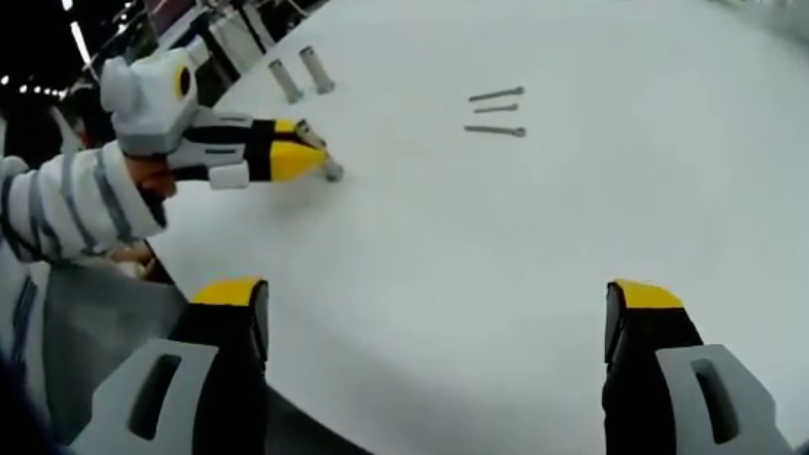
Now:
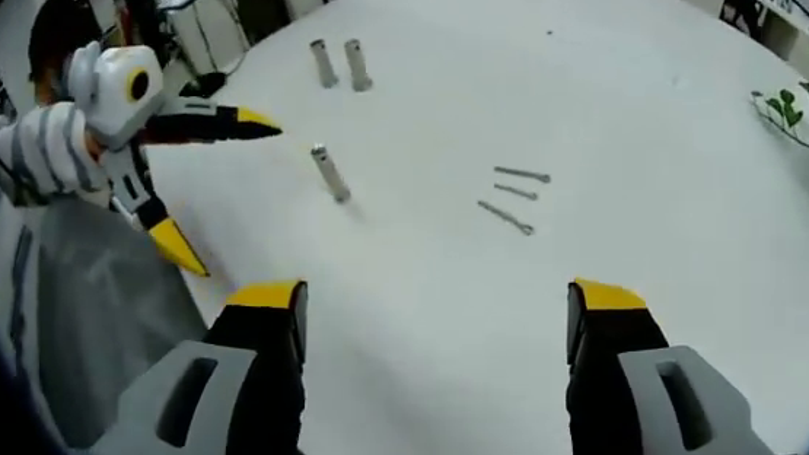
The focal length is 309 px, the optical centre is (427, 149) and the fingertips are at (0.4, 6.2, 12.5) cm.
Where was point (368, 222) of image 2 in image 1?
[364, 190]
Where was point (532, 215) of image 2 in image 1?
[518, 120]
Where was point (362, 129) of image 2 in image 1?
[337, 118]
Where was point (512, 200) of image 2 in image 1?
[495, 116]
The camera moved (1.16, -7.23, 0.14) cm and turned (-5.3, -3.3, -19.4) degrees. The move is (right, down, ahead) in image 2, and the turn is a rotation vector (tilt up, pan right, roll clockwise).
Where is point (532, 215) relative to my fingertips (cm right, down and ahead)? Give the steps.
Same point in image 1: (518, 120)
Lens distortion: small
Without the rotation = (518, 120) rotated by (5.3, 3.3, 19.4) degrees = (548, 127)
Parallax in y = 127 - 215 = -88 px
Pixels from centre = 127 - 149 = -22 px
Depth = (focal length * move down - pixels from centre * move ahead) / parallax = (309 * (-7.23) - (-22) * 0.14) / (-88) = (-2234.07 - (-3.08)) / (-88) = -2230.99 / (-88) = 25.4 cm
Right of the camera: about 9.1 cm
Down from the camera: about 5.7 cm
Offset = (right, down, depth) - fingertips = (9.1, 5.7, 25.4) - (0.4, 6.2, 12.5) = (8.7, -0.5, 12.9) cm
Between the fingers? no
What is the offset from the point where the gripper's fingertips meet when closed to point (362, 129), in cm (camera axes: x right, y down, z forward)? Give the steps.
Same point in image 1: (337, 118)
Lens distortion: small
Without the rotation = (337, 118) rotated by (5.3, 3.3, 19.4) degrees = (374, 64)
Parallax in y = 64 - 129 = -65 px
Pixels from centre = 64 - 149 = -85 px
Depth = (focal length * move down - pixels from centre * move ahead) / parallax = (309 * (-7.23) - (-85) * 0.14) / (-65) = (-2234.07 - (-11.9)) / (-65) = -2222.17 / (-65) = 34.2 cm
Right of the camera = (x - centre x) * depth / focal length = (362 - 427) * 34.2 / 309 = -7.2 cm
Down from the camera = (y - centre y) * depth / focal length = (129 - 149) * 34.2 / 309 = -2.2 cm
Offset = (right, down, depth) - fingertips = (-7.2, -2.2, 34.2) - (0.4, 6.2, 12.5) = (-7.6, -8.4, 21.7) cm
Between the fingers? no
